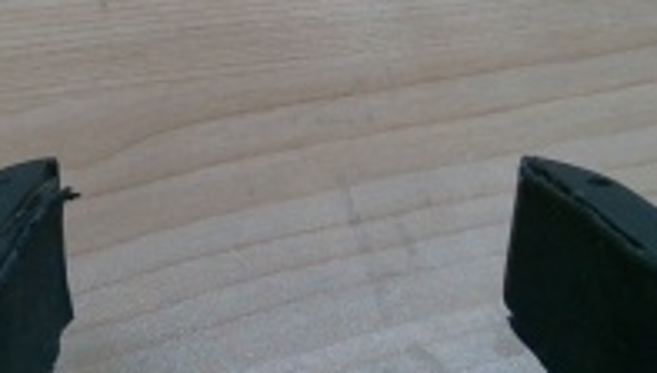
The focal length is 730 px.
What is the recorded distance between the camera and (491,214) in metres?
0.17

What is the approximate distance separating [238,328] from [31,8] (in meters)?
0.10

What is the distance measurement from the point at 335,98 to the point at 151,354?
0.08 meters

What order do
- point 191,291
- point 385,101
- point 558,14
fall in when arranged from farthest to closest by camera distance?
point 558,14
point 385,101
point 191,291

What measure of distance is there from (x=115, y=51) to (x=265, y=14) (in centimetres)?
4.2

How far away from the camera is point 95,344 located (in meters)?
0.14

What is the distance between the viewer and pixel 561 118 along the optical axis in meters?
0.19

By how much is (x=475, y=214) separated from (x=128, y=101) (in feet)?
0.28

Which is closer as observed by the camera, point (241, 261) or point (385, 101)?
point (241, 261)

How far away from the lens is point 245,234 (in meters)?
0.16

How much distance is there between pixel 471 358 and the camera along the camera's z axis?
0.504 ft

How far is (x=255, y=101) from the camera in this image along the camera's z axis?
0.590ft

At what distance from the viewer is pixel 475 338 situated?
15.6 cm

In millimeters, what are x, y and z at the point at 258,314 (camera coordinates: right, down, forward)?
(-15, 27, 150)

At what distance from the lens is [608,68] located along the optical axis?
206mm

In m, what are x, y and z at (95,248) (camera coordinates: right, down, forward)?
(-0.051, 0.013, 0.151)

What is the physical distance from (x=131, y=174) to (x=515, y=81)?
102 mm

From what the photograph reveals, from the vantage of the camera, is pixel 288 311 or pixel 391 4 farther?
pixel 391 4

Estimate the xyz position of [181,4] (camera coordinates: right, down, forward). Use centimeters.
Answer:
(-4.0, -5.0, 19.4)

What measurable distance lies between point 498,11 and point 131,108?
0.11m

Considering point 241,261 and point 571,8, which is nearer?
point 241,261

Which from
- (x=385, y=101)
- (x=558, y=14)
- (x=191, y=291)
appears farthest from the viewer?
(x=558, y=14)

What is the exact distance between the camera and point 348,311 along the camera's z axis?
15.4 cm
